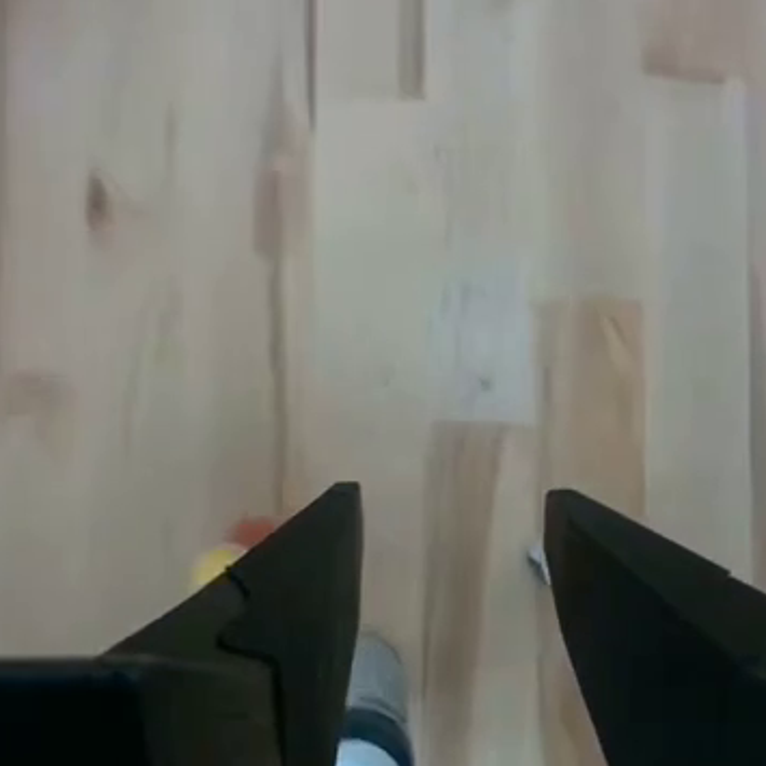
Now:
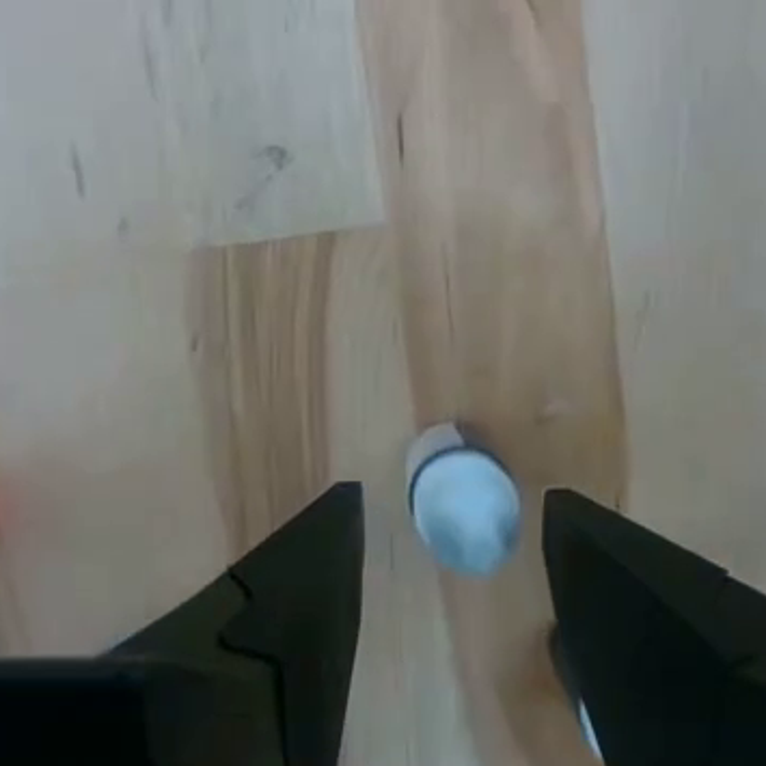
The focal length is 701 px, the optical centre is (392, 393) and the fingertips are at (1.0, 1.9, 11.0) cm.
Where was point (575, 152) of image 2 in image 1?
[633, 402]
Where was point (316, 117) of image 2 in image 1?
[506, 368]
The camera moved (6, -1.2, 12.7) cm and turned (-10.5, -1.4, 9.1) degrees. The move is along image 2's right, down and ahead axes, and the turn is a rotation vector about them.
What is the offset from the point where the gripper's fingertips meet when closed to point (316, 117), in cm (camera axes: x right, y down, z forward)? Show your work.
In image 1: (506, 368)
Lens distortion: small
Corrected for the turn = (506, 368) rotated by (10.5, 1.4, -9.1) degrees = (511, 217)
Disparity in x = 511 - 316 = 195 px
Pixels from centre = 511 - 392 = 119 px
Depth = (focal length * move right - pixels from centre * move ahead) / disparity = (701 * 6 - 119 * 12.7) / 195 = (4206 - 1511.3) / 195 = 2694.7 / 195 = 13.8 cm
Right of the camera = (x - centre x) * depth / focal length = (316 - 392) * 13.8 / 701 = -1.5 cm
Down from the camera = (y - centre y) * depth / focal length = (117 - 393) * 13.8 / 701 = -5.4 cm
From the fingertips = (right, down, depth) - fingertips = (-1.5, -5.4, 13.8) - (1.0, 1.9, 11.0) = (-2.5, -7.3, 2.8) cm
Between the fingers? no
